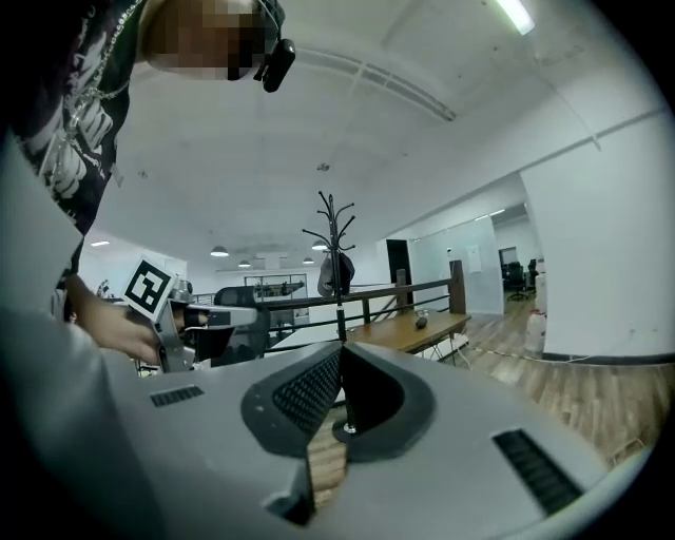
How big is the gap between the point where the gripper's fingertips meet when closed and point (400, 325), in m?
1.305

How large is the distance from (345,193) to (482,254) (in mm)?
3927

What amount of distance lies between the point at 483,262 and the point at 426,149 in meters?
2.927

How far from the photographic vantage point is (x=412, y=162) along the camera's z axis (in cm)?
263.5

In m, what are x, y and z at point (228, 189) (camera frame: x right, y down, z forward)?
(-2.701, -1.785, 3.092)

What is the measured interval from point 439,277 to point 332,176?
13.582ft

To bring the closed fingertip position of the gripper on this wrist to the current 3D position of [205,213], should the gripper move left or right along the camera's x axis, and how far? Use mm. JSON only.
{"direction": "left", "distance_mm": 3889}

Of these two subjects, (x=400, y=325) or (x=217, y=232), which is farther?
(x=217, y=232)

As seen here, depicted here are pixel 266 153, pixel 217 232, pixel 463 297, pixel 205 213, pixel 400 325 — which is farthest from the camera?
pixel 217 232

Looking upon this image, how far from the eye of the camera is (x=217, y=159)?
2235 millimetres

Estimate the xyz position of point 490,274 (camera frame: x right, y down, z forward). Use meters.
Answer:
(3.539, 0.244, 2.975)

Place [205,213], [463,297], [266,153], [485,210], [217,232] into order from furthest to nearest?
[217,232] > [205,213] > [485,210] > [266,153] > [463,297]

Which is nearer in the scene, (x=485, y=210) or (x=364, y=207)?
(x=485, y=210)

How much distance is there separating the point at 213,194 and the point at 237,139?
177.3 cm

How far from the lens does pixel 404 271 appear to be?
11.426ft

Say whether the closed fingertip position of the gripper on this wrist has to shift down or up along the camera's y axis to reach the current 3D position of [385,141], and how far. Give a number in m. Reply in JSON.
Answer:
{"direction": "up", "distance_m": 2.410}

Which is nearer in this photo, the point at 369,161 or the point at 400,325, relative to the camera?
the point at 400,325

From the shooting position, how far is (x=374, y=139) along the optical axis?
2509mm

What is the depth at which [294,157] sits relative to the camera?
2755 mm

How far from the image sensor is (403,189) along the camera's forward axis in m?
2.983

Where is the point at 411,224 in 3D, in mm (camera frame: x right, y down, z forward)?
(1387, -809, 2984)

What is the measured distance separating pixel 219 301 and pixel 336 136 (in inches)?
119.35

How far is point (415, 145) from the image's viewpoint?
8.134 feet

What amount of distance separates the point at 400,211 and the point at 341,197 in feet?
6.359

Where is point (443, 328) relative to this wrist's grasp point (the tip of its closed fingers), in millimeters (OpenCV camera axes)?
(726, 403, 872)

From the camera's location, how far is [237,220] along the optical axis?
4426mm

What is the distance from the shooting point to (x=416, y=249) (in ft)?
17.040
